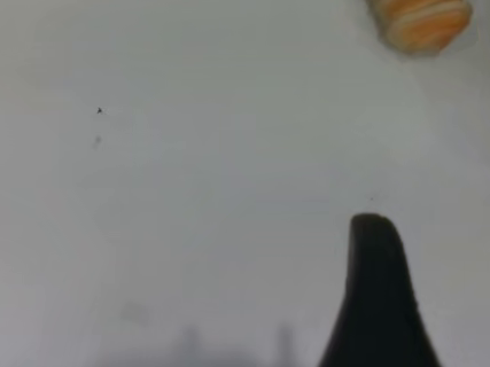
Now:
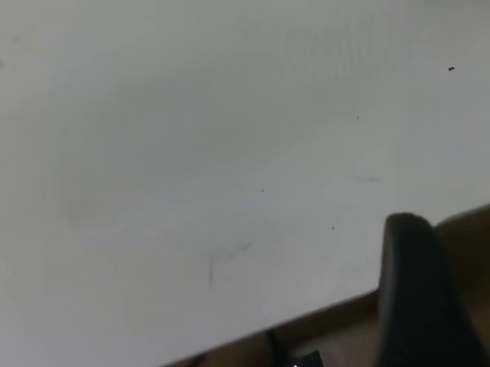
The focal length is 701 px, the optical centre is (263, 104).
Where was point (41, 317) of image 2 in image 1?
out of view
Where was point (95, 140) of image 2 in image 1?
[164, 246]
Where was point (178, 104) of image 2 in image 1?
[251, 235]
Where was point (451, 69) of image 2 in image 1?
out of view
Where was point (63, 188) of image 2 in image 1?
[121, 285]
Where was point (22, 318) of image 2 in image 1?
out of view
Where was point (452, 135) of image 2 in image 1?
out of view
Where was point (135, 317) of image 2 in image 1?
out of view
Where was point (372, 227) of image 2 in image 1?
out of view
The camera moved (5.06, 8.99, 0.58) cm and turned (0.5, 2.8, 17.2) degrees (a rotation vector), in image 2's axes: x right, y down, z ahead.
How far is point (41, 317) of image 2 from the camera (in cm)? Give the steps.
In image 1: out of view, so can't triangulate
Estimated depth ≈ 40.5 cm
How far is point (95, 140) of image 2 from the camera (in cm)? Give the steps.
In image 1: (164, 246)
Lens distortion: small
Without the rotation = (164, 246) rotated by (-0.5, -2.8, -17.2) degrees = (177, 282)
Shift in y = 282 - 140 = 142 px
Pixels from centre = 282 - 104 = 178 px
Depth = (focal length · move down - pixels from centre · move ahead) / shift = (701 · 8.99 - 178 · 0.58) / 142 = (6301.99 - 103.24) / 142 = 6198.75 / 142 = 43.7 cm
